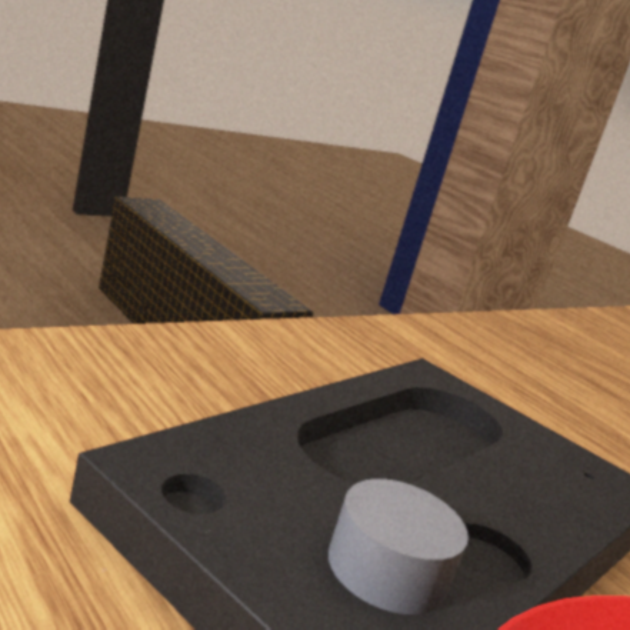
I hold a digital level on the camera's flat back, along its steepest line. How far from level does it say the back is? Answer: 70 degrees.
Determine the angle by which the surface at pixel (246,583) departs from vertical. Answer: 90 degrees.
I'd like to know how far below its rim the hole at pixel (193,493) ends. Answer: 7 mm.
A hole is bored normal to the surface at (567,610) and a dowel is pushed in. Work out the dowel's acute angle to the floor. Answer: 40 degrees.
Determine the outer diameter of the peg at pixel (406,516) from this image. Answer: 37 mm.
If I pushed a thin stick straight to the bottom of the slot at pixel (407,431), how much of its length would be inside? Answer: 12 mm.
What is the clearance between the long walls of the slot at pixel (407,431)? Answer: 47 mm.
